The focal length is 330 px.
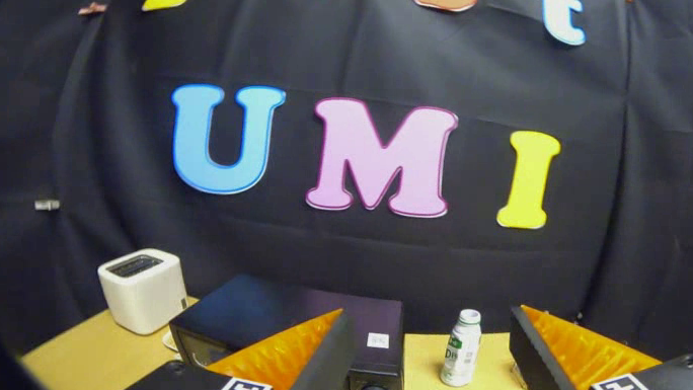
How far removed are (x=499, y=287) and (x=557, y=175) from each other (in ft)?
1.45

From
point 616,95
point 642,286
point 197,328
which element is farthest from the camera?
point 616,95

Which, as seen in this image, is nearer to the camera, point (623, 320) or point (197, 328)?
point (197, 328)

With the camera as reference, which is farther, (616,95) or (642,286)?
(616,95)

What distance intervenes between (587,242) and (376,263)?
0.71m

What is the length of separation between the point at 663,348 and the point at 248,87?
5.137ft

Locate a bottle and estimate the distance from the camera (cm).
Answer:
[462,347], 52.7 cm

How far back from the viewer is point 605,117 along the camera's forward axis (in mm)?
853

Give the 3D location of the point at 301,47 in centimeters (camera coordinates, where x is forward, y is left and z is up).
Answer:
(87.1, 15.5, 47.7)

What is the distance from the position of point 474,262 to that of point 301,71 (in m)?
0.80

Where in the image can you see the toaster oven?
(266,319)

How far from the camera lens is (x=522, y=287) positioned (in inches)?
35.49

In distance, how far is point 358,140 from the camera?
88.0cm

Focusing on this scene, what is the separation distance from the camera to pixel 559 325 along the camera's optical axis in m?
0.11

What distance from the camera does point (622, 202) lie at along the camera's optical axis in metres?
0.82

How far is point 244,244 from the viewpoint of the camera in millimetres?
913

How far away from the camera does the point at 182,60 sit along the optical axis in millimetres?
878

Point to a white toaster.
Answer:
(142,291)

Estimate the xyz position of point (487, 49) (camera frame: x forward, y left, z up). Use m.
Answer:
(0.858, -0.409, 0.518)

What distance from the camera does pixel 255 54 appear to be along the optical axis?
87.4 cm
